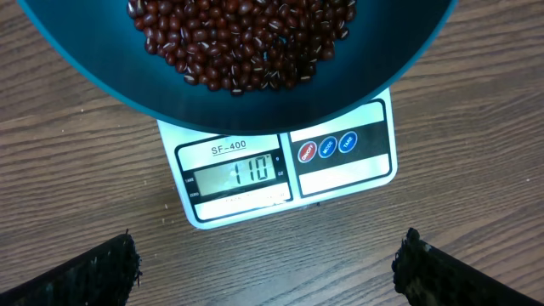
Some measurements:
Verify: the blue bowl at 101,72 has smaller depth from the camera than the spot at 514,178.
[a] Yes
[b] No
[a]

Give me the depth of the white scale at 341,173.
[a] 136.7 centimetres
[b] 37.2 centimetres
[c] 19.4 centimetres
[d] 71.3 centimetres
[c]

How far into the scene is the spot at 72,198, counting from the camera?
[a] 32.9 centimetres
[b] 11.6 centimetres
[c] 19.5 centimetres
[c]

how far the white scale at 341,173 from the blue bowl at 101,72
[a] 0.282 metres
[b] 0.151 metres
[b]

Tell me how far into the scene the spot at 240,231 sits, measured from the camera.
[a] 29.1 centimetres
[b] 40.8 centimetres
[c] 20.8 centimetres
[c]

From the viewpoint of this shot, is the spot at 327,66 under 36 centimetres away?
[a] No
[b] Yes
[b]

